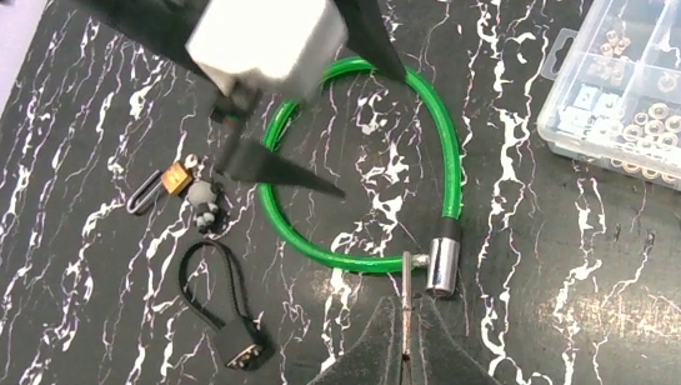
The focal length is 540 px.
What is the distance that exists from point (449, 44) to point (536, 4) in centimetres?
8.1

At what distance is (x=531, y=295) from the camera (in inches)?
14.43

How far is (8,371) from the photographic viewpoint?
0.607 metres

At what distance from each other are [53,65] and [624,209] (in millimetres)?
739

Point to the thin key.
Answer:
(405, 301)

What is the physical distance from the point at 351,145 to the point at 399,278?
13.5cm

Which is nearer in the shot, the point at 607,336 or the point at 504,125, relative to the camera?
the point at 607,336

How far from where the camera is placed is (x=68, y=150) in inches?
27.59

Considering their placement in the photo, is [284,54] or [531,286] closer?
[284,54]

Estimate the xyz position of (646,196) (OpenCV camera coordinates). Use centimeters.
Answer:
(21.4, 0.2, 35.4)

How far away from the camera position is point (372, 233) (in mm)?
450

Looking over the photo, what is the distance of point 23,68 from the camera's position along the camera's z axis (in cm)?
82.3

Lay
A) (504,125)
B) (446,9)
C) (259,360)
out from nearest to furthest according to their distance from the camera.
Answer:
(504,125) < (259,360) < (446,9)

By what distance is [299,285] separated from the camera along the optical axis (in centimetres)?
46.7

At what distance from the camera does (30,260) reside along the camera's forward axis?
658 mm

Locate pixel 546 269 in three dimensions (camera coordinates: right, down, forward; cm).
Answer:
(14.7, 5.4, 36.8)

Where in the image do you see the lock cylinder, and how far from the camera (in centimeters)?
[444,266], 38.7 centimeters

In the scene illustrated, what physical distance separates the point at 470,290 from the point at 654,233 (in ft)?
0.440

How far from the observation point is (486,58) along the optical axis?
46.0cm
